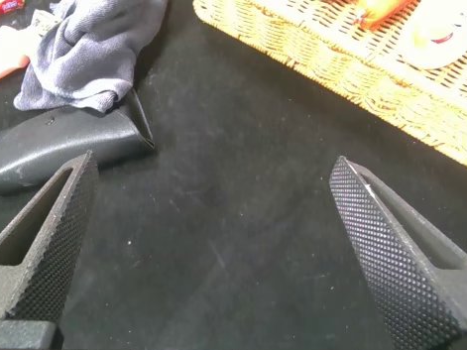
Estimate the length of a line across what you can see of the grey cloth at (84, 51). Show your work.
True span ≈ 9.0 cm
Opposite edges: (45, 35), (133, 71)
Span in the image = √((133 − 45)² + (71 − 35)²) = 95 px
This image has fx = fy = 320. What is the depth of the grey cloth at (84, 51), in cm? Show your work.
Depth = focal length × true span / span in the image = 320 × 9.0 / 95 = 30.3 cm
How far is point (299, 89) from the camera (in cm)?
30.1
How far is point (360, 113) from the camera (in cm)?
28.6
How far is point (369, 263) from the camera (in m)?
0.096
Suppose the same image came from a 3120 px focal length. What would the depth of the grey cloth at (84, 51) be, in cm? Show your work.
Depth = focal length × true span / span in the image = 3120 × 9.0 / 95 = 295.6 cm
